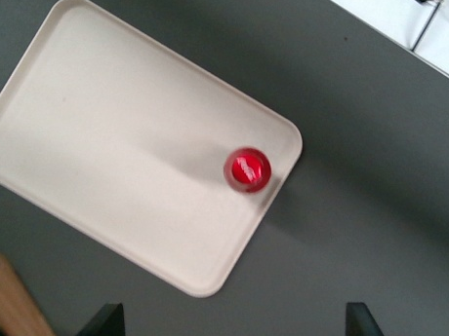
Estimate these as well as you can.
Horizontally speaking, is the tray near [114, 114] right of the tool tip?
No
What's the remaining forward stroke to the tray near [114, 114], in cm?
Estimated 36.6 cm.
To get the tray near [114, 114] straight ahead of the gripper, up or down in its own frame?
The gripper should go up.
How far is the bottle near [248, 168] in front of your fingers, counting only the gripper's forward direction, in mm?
232 mm from the fingertips.
